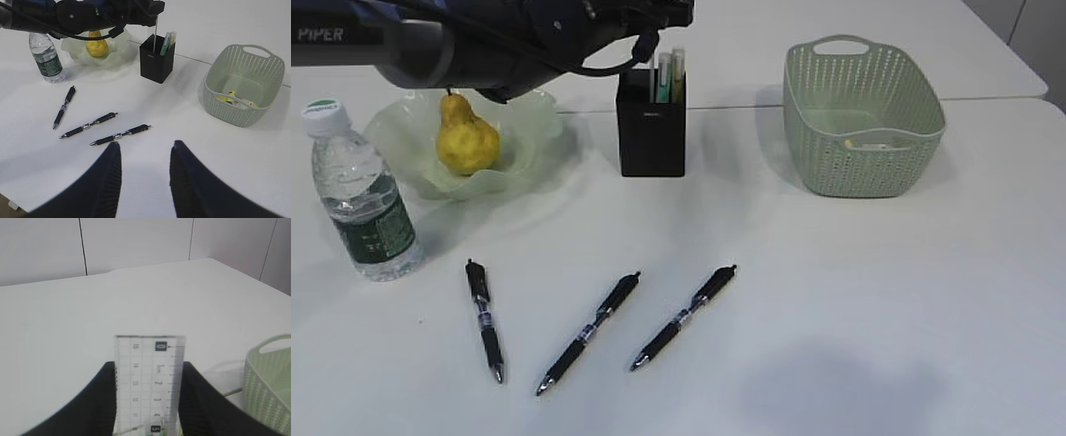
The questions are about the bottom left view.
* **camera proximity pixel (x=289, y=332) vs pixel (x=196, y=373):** pixel (x=196, y=373)
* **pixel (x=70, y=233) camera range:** 71.9 cm
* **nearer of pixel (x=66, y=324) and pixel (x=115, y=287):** pixel (x=66, y=324)
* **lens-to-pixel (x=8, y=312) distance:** 58.5 cm
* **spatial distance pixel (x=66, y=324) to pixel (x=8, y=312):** 16.5 cm
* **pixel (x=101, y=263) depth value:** 80.5 cm
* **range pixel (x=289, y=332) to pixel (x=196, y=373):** 50.4 cm
